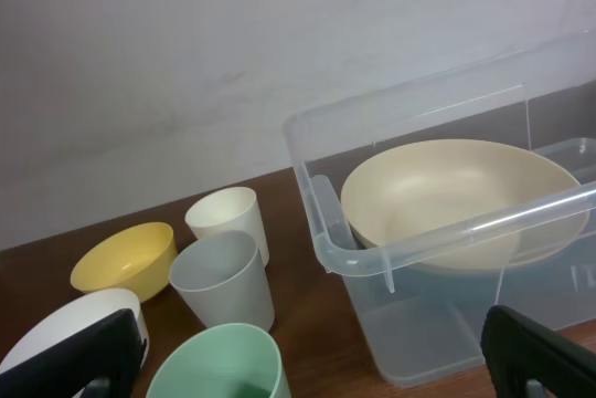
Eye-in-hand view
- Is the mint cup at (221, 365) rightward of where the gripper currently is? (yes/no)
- no
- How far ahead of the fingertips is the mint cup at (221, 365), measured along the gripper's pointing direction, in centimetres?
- about 9.1 centimetres
